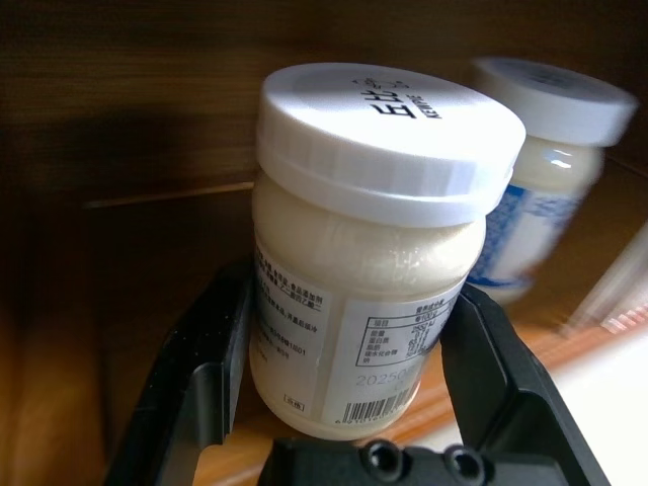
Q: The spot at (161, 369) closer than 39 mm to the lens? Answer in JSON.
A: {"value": false}
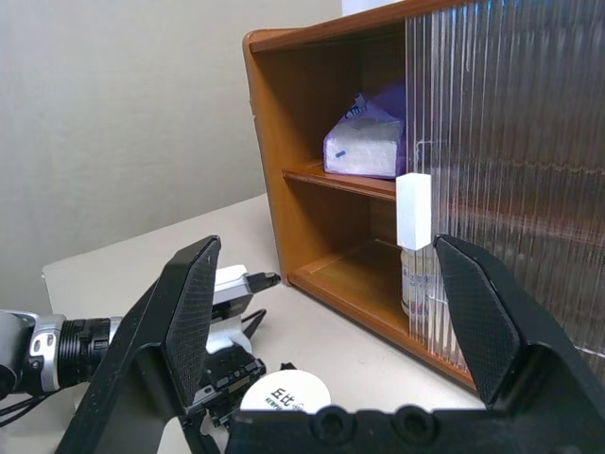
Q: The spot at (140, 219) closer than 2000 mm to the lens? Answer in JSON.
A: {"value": true}
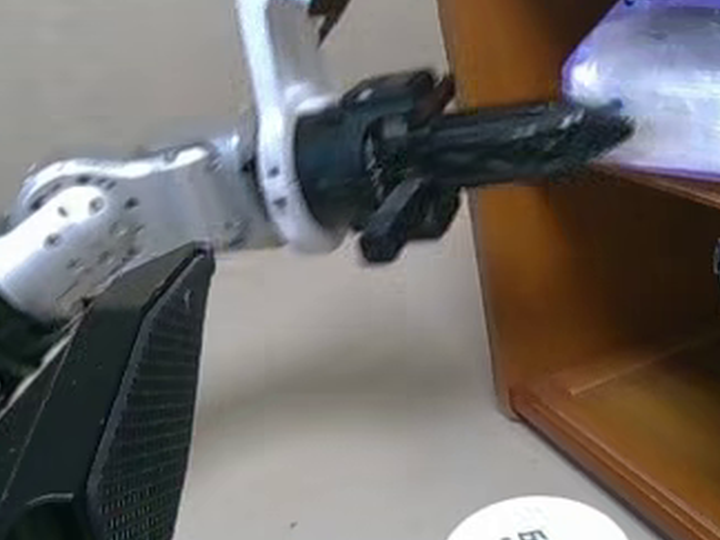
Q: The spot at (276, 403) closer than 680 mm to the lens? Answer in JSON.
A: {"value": true}
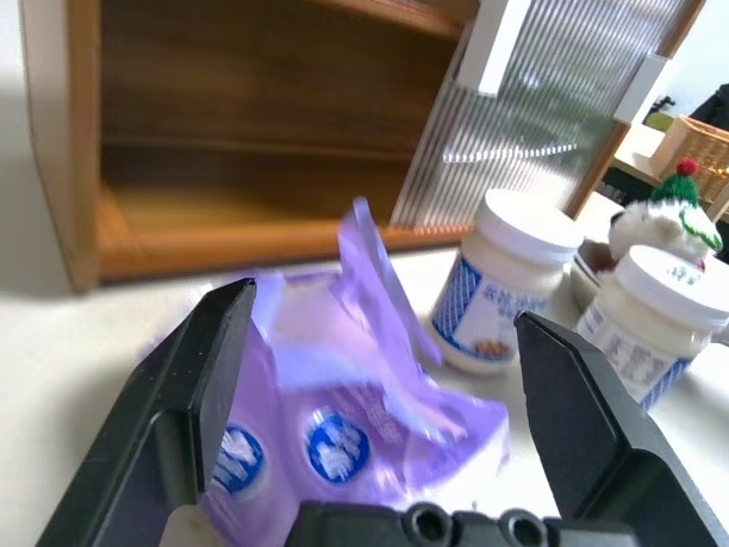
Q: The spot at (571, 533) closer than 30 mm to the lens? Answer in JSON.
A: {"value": false}
